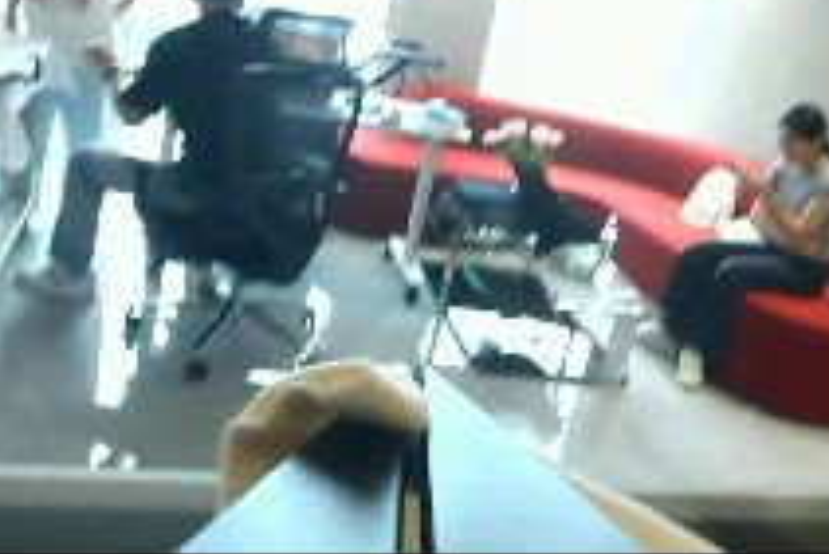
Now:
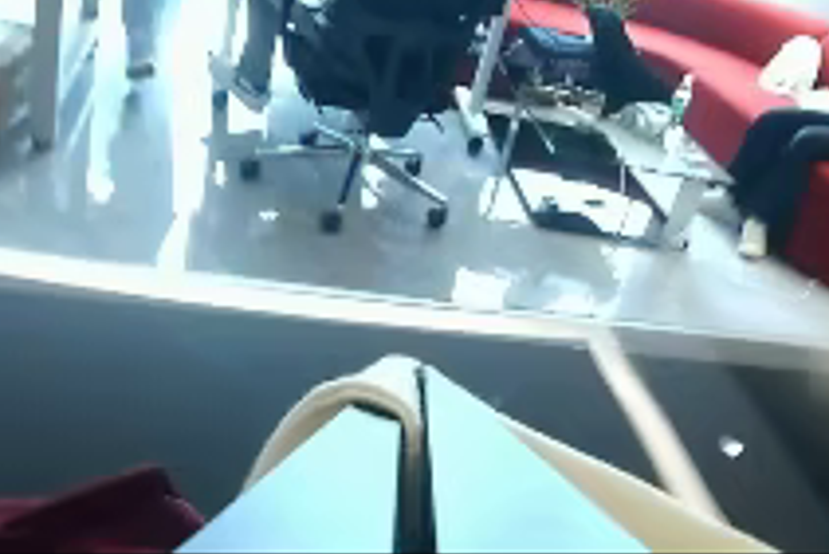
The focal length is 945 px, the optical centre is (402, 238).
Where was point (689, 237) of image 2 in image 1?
[628, 371]
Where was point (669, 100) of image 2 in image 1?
[596, 240]
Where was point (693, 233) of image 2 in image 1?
[632, 367]
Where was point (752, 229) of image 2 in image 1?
[688, 359]
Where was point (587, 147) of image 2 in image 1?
[520, 291]
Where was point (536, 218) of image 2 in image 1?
[476, 361]
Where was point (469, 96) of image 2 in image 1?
[403, 248]
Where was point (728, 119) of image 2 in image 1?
[655, 254]
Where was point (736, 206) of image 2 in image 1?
[672, 336]
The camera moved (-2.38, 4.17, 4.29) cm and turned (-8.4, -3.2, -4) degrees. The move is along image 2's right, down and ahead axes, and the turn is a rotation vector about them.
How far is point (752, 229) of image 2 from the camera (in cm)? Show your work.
Same point in image 1: (688, 359)
Lens distortion: small
Corrected for the turn = (688, 359) rotated by (8.4, 3.2, 4) degrees = (739, 242)
Parallax in x = 739 - 752 = -13 px
Pixels from centre = 739 - 402 = 337 px
Depth = (focal length * move right - pixels from centre * move ahead) / parallax = (945 * (-2.38) - 337 * 4.29) / (-13) = (-2249.1 - 1445.73) / (-13) = -3694.83 / (-13) = 284.2 cm
